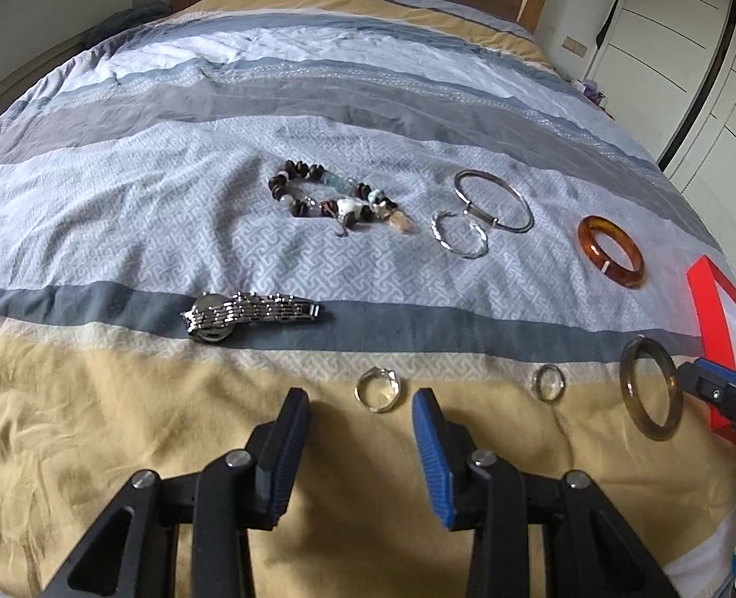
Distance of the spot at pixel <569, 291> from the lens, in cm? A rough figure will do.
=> approximately 19 cm
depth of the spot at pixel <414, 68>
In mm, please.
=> approximately 434 mm
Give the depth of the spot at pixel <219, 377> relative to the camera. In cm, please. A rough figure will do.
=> approximately 12 cm
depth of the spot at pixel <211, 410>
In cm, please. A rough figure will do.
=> approximately 11 cm
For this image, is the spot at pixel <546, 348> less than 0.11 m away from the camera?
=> no
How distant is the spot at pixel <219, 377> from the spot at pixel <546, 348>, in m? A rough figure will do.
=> approximately 0.17 m
